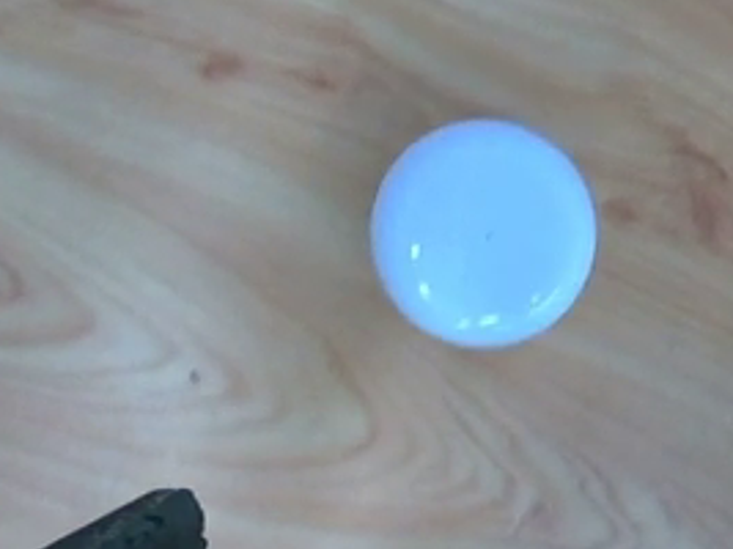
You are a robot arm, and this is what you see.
Camera distance of the point at x=484, y=229? (in centimeters) Answer in JSON.
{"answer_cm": 23.0}

What is the distance between the camera and the point at x=366, y=525? (in centimeters) Answer in JSON.
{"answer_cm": 25.3}

What's the distance from my viewpoint to the point at x=50, y=100? (in centimeters) Answer in JSON.
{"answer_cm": 25.0}

Depth to the point at x=454, y=487, please. (in centimeters) Answer in JSON.
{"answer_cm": 25.3}

The point at x=223, y=547: more than 10 centimeters from the lens or not? Answer in JSON.
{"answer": true}

How far off is the point at x=226, y=311 from whoever took this picture? (in centimeters) Answer in JSON.
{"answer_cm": 25.1}

Say the depth of the point at x=498, y=314. (in centimeters) Answer in JSON.
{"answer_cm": 23.3}

